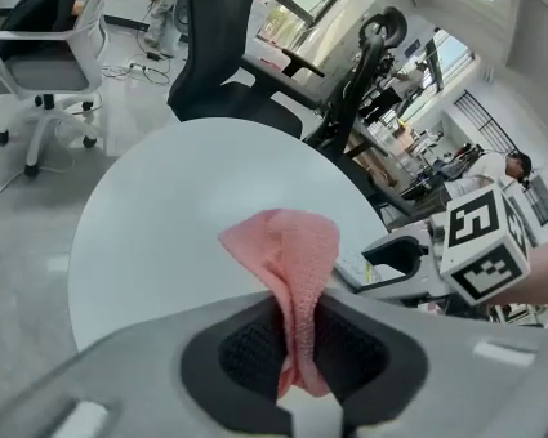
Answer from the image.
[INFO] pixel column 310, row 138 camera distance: 84.9 centimeters
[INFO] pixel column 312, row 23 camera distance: 228.5 centimeters
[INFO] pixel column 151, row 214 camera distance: 16.1 centimeters
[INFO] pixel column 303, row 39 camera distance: 248.9 centimeters
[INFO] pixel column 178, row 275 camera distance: 15.2 centimeters
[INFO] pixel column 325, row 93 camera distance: 289.0 centimeters
